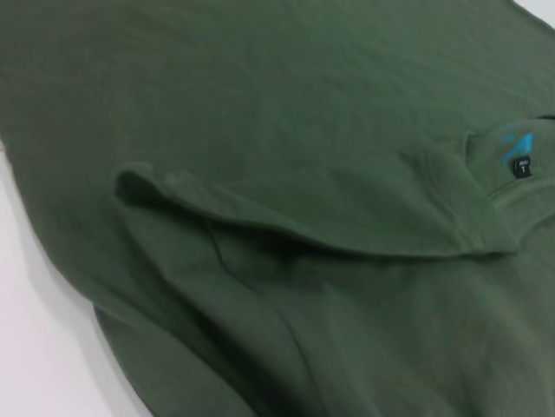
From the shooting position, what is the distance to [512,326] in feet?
0.865

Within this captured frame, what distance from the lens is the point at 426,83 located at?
404 millimetres

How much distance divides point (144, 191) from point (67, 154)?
51 millimetres

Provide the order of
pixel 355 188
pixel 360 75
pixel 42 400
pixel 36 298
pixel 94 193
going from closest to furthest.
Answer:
pixel 42 400 < pixel 36 298 < pixel 94 193 < pixel 355 188 < pixel 360 75

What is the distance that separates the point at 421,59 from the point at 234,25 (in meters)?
0.152

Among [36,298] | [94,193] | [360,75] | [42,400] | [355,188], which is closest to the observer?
[42,400]

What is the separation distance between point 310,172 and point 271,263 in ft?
0.237

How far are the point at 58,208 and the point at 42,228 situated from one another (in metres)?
0.014

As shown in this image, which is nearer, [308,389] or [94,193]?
[308,389]

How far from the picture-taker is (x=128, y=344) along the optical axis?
8.65 inches

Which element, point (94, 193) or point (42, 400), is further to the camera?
point (94, 193)

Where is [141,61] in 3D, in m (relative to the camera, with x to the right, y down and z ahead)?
(-0.086, -0.100, 0.353)

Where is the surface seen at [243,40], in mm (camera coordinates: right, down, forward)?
(-21, -128, 396)

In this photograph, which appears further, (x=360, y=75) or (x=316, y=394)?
(x=360, y=75)

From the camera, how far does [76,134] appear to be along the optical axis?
0.970 feet

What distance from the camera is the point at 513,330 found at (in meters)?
0.262

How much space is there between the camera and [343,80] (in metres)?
0.386

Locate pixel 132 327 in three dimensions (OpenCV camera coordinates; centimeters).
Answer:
(-5.9, 4.9, 22.3)

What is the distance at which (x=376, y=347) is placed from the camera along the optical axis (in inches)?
9.54

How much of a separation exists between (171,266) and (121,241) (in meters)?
0.029

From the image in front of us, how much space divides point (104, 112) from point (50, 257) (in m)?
0.107

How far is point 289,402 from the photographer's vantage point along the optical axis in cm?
21.9

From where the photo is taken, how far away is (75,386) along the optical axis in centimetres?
20.5
